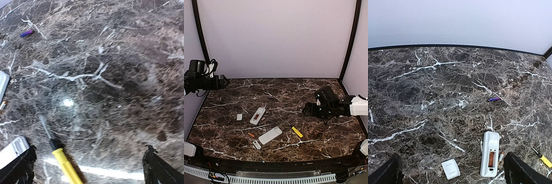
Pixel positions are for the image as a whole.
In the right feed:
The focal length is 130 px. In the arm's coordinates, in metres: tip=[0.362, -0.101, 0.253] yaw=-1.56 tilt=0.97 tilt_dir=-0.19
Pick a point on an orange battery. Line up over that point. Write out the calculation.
Orange battery: at (490, 160)
Going straight down, the gripper lands at: (427, 161)
Error right in the picture ~ 0.171 m
Error up in the picture ~ -0.004 m
Picture right, in the arm's axes = (cos(yaw), sin(yaw)) = (cos(-1.56), sin(-1.56)) = (0.011, -1.000)
Picture up, in the arm's axes = (-sin(yaw), cos(yaw)) = (1.000, 0.011)
Move = error right * picture right + error up * picture up = 0.171 * (0.011, -1.000) + (-0.004) * (1.000, 0.011) = (-0.002, -0.171) m
Target = tip + move = (0.362, -0.101) + (-0.002, -0.171) = (0.360, -0.272) m
Distance to move = sqrt((-0.002)**2 + (-0.171)**2) = 0.171 m
Already lined up (within 0.02 m)? 0.171 >= 0.02, so no
